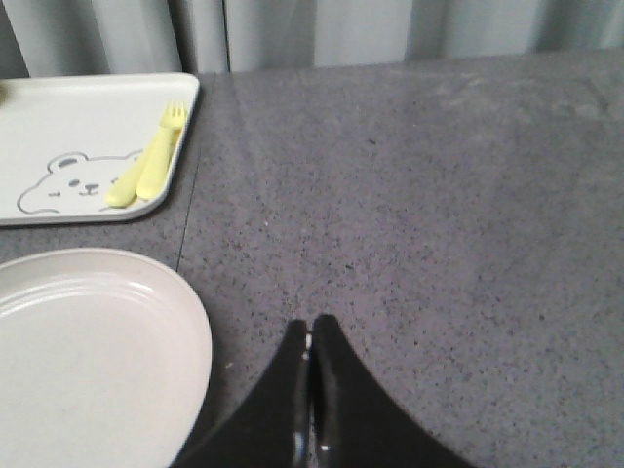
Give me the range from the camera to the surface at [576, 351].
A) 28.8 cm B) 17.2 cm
A
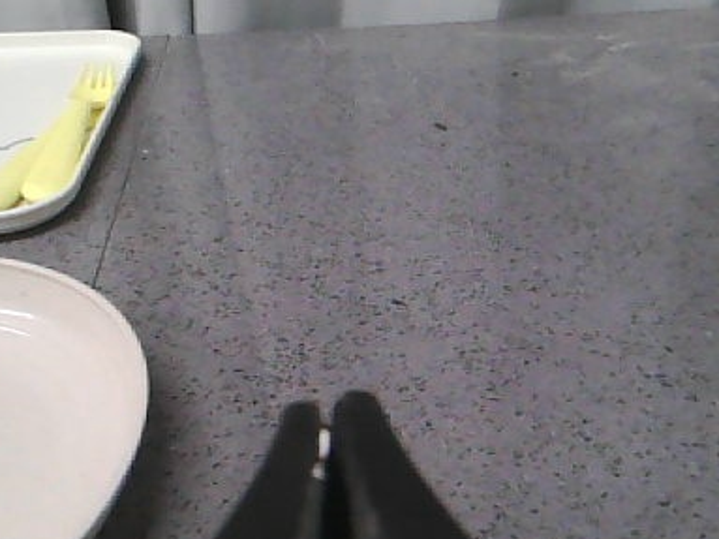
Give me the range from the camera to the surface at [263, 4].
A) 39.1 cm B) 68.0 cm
B
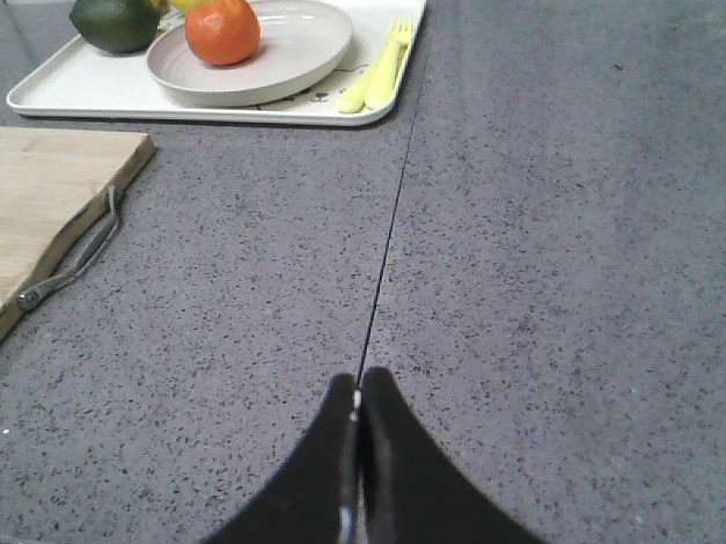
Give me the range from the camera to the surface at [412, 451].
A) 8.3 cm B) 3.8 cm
A
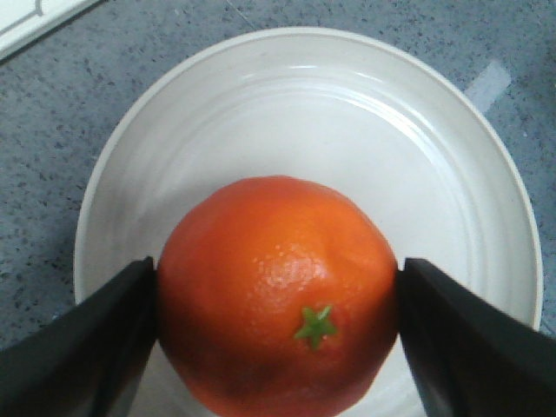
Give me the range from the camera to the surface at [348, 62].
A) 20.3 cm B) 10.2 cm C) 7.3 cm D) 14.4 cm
A
